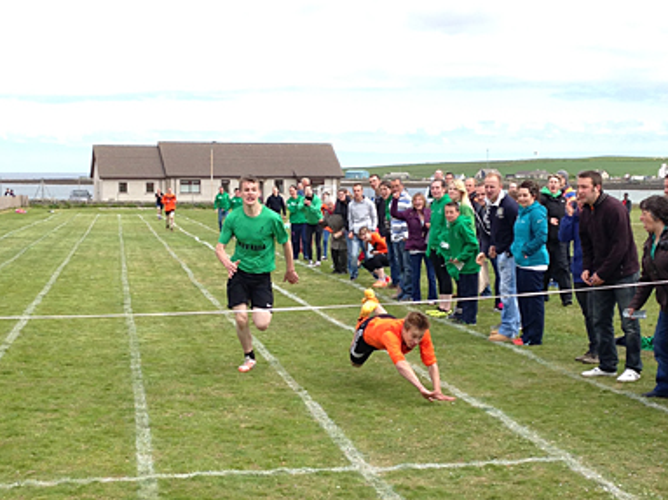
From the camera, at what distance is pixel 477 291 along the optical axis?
1283 cm

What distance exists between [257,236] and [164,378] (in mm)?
1746

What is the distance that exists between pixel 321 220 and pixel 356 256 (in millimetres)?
3188

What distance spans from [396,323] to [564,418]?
180cm

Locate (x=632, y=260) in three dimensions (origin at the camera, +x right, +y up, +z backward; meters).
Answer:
(3.06, -0.11, -9.18)

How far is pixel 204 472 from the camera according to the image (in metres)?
6.17

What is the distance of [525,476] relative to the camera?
6.08 meters

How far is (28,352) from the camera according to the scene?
10.6 m

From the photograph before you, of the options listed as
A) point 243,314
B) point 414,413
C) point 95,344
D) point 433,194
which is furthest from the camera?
point 433,194

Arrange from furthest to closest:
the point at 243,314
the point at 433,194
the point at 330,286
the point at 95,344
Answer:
the point at 330,286
the point at 433,194
the point at 95,344
the point at 243,314

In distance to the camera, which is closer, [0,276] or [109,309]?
[109,309]

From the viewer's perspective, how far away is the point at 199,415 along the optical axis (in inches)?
305

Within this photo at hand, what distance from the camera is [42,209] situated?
63.8 meters

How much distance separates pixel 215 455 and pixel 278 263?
53.8 ft

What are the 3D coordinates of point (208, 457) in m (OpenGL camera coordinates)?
(-0.91, -1.50, -6.53)

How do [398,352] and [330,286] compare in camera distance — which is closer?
[398,352]

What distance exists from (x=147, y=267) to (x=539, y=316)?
12470 mm

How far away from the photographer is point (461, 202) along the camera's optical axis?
12.6 meters

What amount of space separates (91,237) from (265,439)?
88.1 ft

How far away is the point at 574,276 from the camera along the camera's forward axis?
489 inches

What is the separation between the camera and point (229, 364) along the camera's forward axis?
998 cm

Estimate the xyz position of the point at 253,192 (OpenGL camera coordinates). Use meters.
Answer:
(-0.84, 0.60, -9.45)
